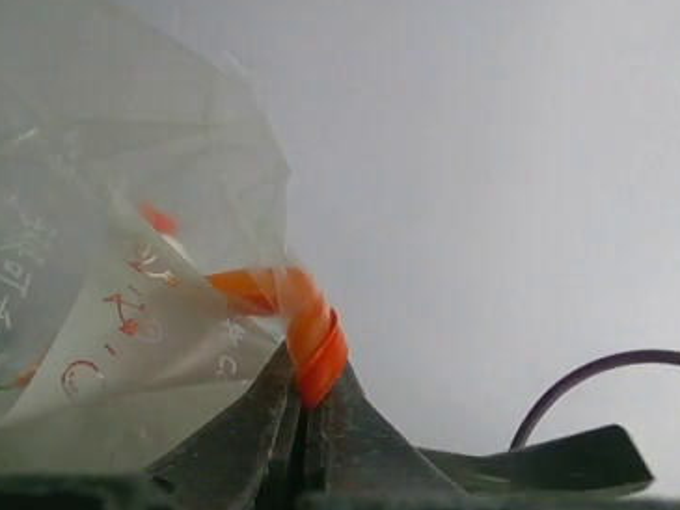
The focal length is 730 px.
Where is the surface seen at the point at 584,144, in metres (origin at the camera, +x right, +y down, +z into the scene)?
(0.228, -0.103, 0.678)

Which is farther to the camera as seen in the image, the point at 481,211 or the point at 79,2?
the point at 481,211

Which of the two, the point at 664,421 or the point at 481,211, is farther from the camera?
the point at 664,421

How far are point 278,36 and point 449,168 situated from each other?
19.4 cm

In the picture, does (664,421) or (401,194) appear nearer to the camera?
(401,194)

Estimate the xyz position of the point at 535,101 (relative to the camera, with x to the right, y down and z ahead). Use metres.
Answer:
(0.177, -0.139, 0.661)

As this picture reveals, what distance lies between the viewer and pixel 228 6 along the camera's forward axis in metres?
0.622

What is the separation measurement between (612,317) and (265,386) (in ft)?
2.235

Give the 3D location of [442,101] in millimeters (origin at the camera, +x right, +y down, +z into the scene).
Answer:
(92, -137, 655)

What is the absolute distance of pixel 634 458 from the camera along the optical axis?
0.238 metres

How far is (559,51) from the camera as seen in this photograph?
0.649m

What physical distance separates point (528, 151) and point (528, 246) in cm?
9.3

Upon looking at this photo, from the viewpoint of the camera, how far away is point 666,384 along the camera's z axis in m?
0.786

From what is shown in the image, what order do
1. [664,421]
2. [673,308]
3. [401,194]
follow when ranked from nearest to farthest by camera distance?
[401,194]
[673,308]
[664,421]

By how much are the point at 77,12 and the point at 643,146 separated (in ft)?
1.704

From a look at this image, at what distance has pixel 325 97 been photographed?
25.45 inches

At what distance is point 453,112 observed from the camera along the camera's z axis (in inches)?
25.91

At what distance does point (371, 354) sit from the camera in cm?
72.8

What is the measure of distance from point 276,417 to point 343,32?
0.569 metres

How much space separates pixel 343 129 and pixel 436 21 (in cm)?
12.3

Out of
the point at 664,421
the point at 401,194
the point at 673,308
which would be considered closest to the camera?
the point at 401,194

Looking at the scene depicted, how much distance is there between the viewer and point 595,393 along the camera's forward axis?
30.83 inches

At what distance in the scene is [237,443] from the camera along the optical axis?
95 mm
